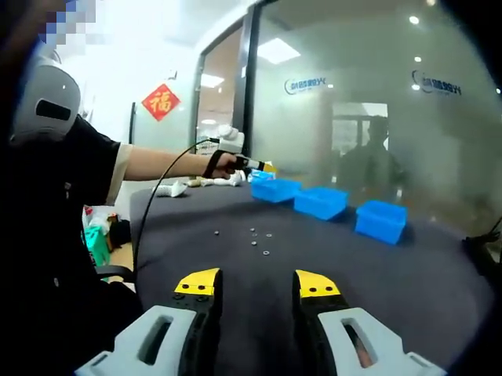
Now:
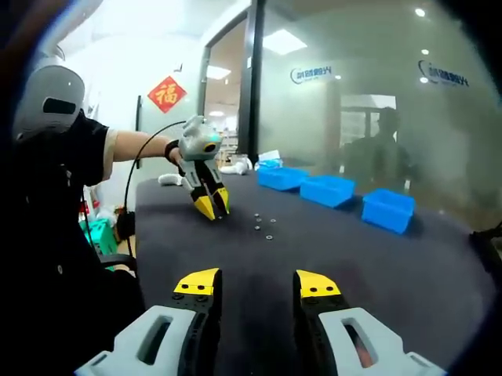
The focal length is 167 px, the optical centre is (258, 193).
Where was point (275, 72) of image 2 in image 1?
[269, 82]
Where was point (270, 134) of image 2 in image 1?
[263, 144]
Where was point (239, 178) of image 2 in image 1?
[232, 190]
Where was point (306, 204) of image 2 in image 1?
[300, 216]
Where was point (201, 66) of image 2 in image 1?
[195, 75]
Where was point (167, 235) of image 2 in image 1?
[163, 245]
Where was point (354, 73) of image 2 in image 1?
[347, 83]
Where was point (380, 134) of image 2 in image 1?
[370, 143]
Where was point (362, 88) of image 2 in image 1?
[354, 98]
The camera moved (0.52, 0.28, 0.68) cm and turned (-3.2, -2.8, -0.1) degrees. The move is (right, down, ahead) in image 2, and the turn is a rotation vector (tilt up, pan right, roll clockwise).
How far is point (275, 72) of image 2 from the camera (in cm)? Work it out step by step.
Match in image 1: (269, 82)
Lens distortion: too large to triangulate
Depth ≈ 78.8 cm
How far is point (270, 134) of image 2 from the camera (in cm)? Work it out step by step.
Match in image 1: (263, 144)
Lens distortion: small
Corrected for the turn = (263, 144) rotated by (3.2, 2.8, 0.1) degrees = (271, 134)
Shift in x = 271 - 270 = 1 px, too small to triangulate
Depth ≈ 92.8 cm
